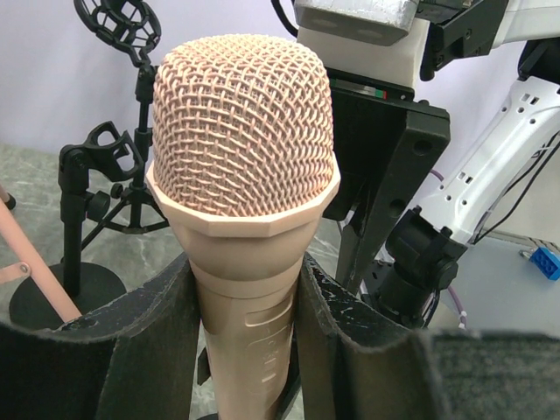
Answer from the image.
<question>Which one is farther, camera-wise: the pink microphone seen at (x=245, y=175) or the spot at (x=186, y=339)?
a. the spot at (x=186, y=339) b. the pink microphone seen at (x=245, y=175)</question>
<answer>a. the spot at (x=186, y=339)</answer>
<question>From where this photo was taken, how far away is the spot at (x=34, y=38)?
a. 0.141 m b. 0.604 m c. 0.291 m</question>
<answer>b. 0.604 m</answer>
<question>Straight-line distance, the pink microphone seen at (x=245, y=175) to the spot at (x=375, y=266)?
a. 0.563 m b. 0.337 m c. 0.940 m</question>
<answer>a. 0.563 m</answer>
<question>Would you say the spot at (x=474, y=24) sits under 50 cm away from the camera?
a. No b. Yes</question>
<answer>b. Yes</answer>
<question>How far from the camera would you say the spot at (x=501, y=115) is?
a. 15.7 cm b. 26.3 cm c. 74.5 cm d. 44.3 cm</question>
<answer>d. 44.3 cm</answer>
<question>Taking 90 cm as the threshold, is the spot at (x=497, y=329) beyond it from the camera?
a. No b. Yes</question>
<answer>a. No</answer>
